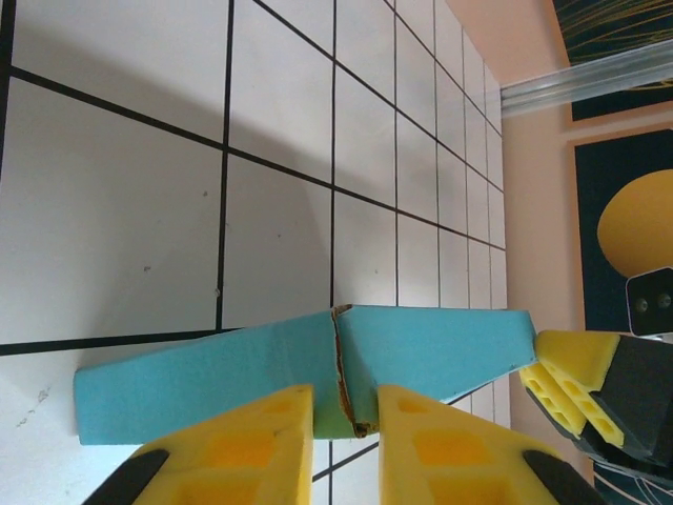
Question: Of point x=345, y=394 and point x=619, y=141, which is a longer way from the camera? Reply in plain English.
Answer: point x=619, y=141

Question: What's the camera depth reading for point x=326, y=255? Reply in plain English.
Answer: Point x=326, y=255 sits about 298 mm away.

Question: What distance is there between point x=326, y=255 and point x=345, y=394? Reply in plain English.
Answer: About 207 mm, straight-line.

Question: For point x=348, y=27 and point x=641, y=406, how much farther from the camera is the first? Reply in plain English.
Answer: About 131 mm further away.

